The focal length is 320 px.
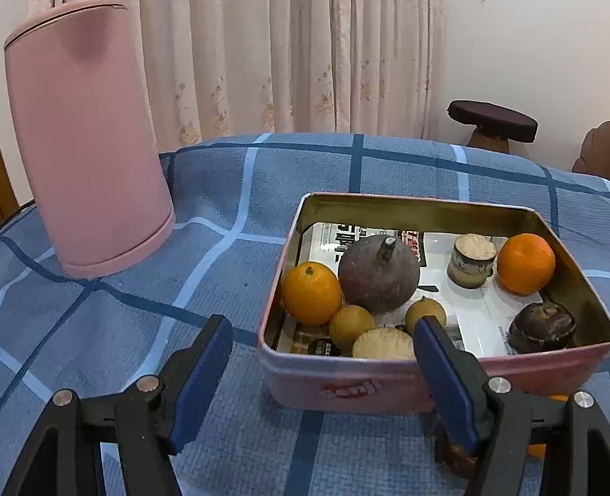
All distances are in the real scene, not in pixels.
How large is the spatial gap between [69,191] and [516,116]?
2254mm

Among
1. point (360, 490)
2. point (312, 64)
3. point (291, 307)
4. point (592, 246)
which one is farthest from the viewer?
point (312, 64)

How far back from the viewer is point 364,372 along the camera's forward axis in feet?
0.405

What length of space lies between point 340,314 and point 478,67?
2.519 m

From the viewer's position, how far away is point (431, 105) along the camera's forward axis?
6.788ft

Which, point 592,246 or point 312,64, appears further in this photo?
point 312,64

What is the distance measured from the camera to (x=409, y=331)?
0.175m

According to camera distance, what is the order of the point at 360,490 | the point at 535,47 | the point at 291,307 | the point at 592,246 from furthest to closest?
1. the point at 535,47
2. the point at 592,246
3. the point at 291,307
4. the point at 360,490

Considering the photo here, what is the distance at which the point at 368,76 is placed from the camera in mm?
1447

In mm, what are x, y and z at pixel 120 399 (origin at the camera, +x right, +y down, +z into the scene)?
(-48, 40, 65)

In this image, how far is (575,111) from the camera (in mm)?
1492

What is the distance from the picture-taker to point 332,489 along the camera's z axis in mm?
113

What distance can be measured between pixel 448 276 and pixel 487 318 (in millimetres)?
48

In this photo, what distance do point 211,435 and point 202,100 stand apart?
1017 millimetres

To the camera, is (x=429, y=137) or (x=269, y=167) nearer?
(x=269, y=167)

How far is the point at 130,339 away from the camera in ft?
0.600

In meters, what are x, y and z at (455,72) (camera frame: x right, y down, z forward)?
(1.148, -1.348, 1.968)

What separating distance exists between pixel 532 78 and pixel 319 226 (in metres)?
2.432

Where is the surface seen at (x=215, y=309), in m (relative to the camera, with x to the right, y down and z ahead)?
(-0.061, 0.042, 0.207)

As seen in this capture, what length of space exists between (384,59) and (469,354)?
1.838 metres

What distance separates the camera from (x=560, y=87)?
1491 mm

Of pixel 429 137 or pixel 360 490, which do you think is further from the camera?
pixel 429 137

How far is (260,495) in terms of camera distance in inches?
4.36
